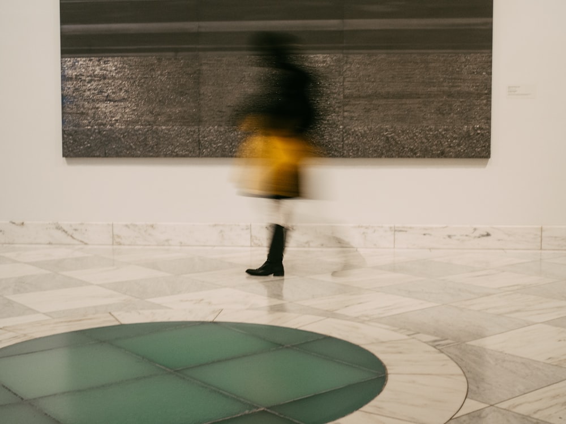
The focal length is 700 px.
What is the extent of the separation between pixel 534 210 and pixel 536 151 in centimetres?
61

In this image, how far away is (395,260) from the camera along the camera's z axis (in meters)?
6.49

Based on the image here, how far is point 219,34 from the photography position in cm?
734

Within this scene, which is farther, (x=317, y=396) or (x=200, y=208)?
(x=200, y=208)

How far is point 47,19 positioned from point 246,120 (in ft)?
11.0

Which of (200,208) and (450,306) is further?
(200,208)

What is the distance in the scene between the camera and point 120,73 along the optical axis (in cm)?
748

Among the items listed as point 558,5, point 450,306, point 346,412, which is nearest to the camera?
point 346,412

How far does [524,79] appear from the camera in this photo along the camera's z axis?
281 inches

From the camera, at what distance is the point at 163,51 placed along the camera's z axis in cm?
741

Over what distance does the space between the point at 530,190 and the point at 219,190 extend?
324 centimetres

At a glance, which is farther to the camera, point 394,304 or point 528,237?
point 528,237

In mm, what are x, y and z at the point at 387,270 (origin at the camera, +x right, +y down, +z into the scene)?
(897, 501, 5961)

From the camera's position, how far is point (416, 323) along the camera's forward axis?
13.3 feet

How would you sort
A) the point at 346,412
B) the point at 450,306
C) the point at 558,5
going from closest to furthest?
the point at 346,412 < the point at 450,306 < the point at 558,5

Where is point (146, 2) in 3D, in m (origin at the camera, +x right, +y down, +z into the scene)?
(-1.45, -2.23, 7.41)

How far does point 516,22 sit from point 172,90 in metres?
3.63

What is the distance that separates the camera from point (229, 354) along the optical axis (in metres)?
3.34

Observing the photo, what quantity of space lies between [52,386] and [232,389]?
0.75 meters

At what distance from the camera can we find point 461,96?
718 cm

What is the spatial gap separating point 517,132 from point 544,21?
114 centimetres

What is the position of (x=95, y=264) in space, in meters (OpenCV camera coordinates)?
(-1.69, 0.47, 6.28)

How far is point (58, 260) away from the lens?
21.4 ft
